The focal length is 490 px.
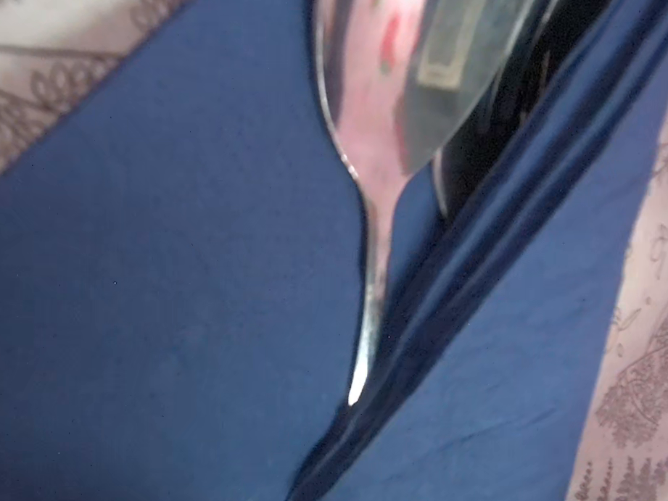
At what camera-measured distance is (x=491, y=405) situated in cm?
10.8

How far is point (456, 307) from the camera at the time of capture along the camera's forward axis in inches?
3.77

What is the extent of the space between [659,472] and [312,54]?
0.198 metres

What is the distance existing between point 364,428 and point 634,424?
12.1 centimetres

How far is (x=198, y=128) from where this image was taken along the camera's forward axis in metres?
0.065

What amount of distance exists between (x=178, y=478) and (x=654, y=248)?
0.138m

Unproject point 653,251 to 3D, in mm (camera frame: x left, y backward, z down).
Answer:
(-85, -146, 2)

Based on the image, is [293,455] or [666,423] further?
[666,423]

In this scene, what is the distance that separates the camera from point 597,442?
0.154 m

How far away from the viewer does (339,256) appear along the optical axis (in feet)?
0.263

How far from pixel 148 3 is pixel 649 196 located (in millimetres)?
128

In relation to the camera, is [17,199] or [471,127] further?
[471,127]

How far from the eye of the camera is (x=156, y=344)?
0.065 meters

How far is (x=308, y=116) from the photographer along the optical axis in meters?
0.073

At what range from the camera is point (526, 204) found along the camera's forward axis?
0.099 m

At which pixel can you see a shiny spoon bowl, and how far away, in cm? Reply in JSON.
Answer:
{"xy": [415, 33], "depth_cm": 7.6}

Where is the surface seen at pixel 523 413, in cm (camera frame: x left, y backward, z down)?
(-4.4, -11.8, 3.7)
